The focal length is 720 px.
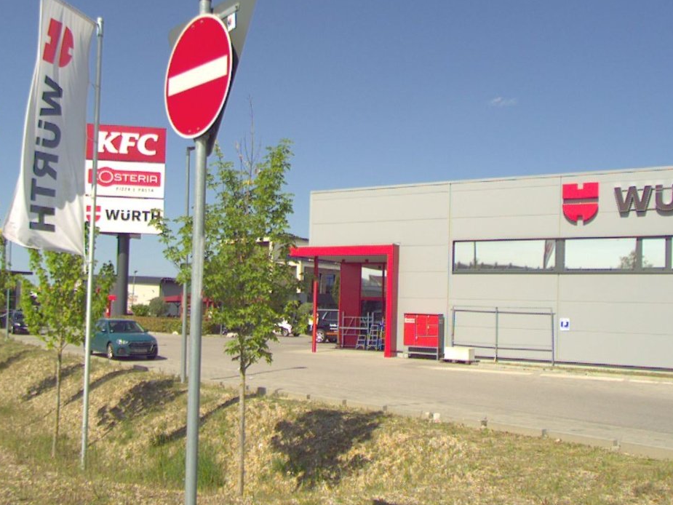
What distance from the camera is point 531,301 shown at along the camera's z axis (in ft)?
89.0

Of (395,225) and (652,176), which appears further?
(395,225)

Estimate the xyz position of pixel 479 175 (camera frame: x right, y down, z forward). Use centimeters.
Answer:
(532, -275, 2826)

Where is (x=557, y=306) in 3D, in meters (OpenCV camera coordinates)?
(7.73, 1.87, 26.61)

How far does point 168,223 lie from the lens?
1030 centimetres

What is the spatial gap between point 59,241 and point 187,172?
7087 mm

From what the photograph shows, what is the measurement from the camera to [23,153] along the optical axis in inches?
442

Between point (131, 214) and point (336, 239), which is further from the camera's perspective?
point (131, 214)

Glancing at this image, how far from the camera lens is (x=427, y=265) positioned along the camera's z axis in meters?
28.9

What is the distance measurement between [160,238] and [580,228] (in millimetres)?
19684

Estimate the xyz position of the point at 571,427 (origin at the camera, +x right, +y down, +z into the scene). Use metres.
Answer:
(3.86, 2.82, 12.46)

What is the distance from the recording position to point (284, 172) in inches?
422

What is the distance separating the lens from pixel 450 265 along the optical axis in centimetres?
2846

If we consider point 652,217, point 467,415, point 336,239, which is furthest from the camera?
point 336,239

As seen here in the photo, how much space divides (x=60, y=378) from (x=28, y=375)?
10.1ft

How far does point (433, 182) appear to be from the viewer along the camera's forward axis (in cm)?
2903

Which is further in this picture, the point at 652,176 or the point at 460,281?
the point at 460,281

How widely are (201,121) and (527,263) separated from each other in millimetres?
24776

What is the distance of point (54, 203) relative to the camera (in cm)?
1175

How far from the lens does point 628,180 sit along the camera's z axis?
2594 cm

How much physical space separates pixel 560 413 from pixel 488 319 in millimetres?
13276

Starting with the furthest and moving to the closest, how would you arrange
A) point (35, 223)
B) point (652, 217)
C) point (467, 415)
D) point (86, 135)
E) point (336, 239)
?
point (86, 135), point (336, 239), point (652, 217), point (467, 415), point (35, 223)

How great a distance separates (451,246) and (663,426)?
15642mm
